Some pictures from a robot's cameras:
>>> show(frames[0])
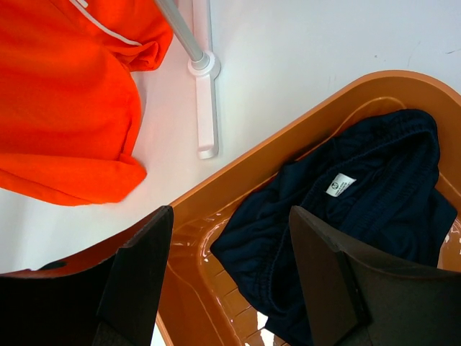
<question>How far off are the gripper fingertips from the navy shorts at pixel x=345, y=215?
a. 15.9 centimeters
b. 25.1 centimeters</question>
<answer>b.</answer>
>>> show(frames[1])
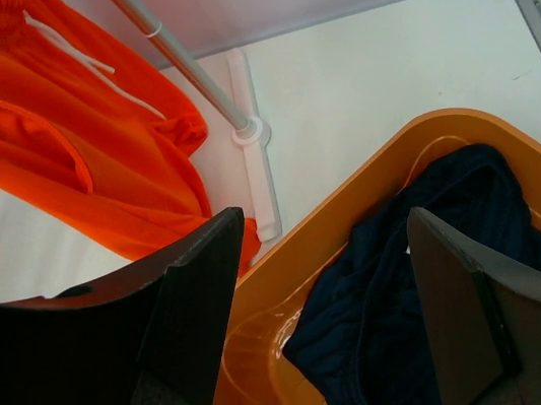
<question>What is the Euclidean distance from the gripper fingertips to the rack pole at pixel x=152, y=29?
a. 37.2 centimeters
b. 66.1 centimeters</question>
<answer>a.</answer>
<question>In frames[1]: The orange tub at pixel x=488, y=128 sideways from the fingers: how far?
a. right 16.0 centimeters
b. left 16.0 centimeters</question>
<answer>a.</answer>
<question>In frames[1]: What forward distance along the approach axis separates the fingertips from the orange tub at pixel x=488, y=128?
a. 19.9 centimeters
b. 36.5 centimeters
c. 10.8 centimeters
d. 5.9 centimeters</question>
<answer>a.</answer>
